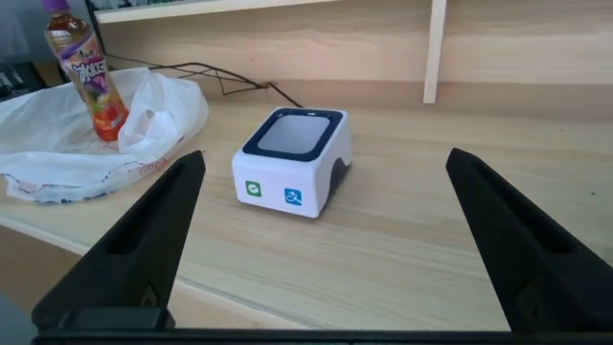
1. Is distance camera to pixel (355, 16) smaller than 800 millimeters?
Yes
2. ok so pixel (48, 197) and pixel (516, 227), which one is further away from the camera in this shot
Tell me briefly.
Pixel (48, 197), I'd say.
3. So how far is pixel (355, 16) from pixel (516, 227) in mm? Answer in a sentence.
I'd say 590 millimeters.
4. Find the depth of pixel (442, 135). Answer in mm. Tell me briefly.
Maybe 427 millimeters.
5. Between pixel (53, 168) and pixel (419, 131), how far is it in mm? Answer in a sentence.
The distance is about 493 millimeters.
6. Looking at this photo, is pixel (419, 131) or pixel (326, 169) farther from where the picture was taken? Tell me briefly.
Pixel (419, 131), I'd say.
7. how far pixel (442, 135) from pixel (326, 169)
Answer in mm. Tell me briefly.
~201 millimeters
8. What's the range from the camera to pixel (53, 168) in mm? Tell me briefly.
Close to 414 millimeters.
